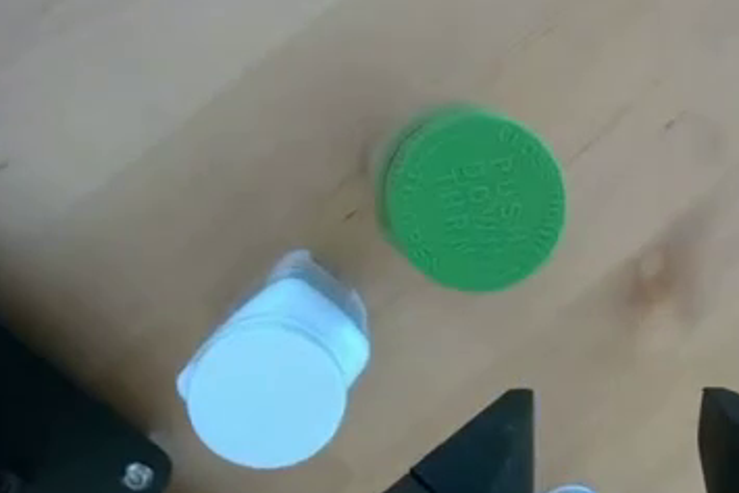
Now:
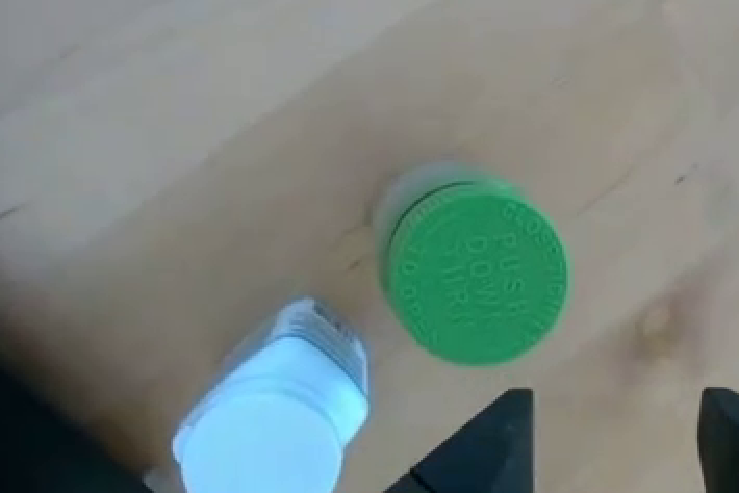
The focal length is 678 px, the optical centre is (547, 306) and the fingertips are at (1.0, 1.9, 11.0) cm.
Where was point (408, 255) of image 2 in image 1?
[406, 180]
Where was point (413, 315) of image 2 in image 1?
[412, 242]
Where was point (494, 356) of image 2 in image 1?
[493, 282]
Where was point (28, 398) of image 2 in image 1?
[29, 352]
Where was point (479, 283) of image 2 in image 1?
[477, 208]
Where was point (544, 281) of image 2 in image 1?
[542, 205]
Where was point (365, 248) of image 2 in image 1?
[361, 198]
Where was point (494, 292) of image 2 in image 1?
[492, 217]
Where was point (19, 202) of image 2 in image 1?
[10, 157]
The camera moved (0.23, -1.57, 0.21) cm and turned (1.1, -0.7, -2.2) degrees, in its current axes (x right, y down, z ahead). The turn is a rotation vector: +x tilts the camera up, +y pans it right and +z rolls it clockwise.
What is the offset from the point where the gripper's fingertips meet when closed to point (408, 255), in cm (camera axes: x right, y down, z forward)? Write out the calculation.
Match in image 1: (406, 180)
Lens distortion: small
With the camera's turn undone = (406, 180) rotated by (-1.1, 0.7, 2.2) degrees = (420, 189)
Parallax in y = 189 - 255 = -66 px
Pixels from centre = 189 - 306 = -117 px
Depth = (focal length · move down - pixels from centre · move ahead) / parallax = (678 · (-1.57) - (-117) · 0.21) / (-66) = (-1064.46 - (-24.57)) / (-66) = -1039.89 / (-66) = 15.8 cm
Right of the camera = (x - centre x) · depth / focal length = (408 - 547) · 15.8 / 678 = -3.2 cm
Down from the camera = (y - centre y) · depth / focal length = (255 - 306) · 15.8 / 678 = -1.2 cm
Offset = (right, down, depth) - fingertips = (-3.2, -1.2, 15.8) - (1.0, 1.9, 11.0) = (-4.2, -3.1, 4.8) cm
Would closing now pinch that exact spot? no
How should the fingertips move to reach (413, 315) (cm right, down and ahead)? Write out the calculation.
Match in image 1: (412, 242)
Lens distortion: small
With the camera's turn undone = (412, 242) rotated by (-1.1, 0.7, 2.2) degrees = (423, 250)
Parallax in y = 250 - 315 = -65 px
Pixels from centre = 250 - 306 = -56 px
Depth = (focal length · move down - pixels from centre · move ahead) / parallax = (678 · (-1.57) - (-56) · 0.21) / (-65) = (-1064.46 - (-11.76)) / (-65) = -1052.7 / (-65) = 16.2 cm
Right of the camera = (x - centre x) · depth / focal length = (413 - 547) · 16.2 / 678 = -3.2 cm
Down from the camera = (y - centre y) · depth / focal length = (315 - 306) · 16.2 / 678 = 0.2 cm
Offset = (right, down, depth) - fingertips = (-3.2, 0.2, 16.2) - (1.0, 1.9, 11.0) = (-4.2, -1.7, 5.2) cm
Would closing now pinch that exact spot? no
